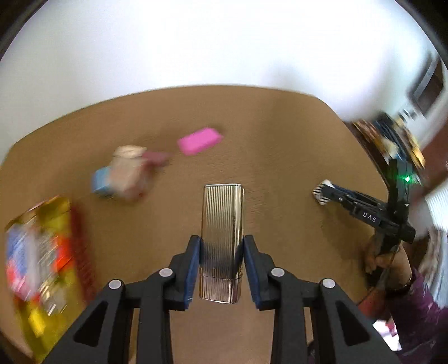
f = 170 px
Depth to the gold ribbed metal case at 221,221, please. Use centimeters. 11
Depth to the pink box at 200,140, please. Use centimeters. 30
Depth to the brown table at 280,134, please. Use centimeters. 36
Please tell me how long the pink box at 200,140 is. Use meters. 0.08
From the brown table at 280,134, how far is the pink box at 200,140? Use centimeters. 19
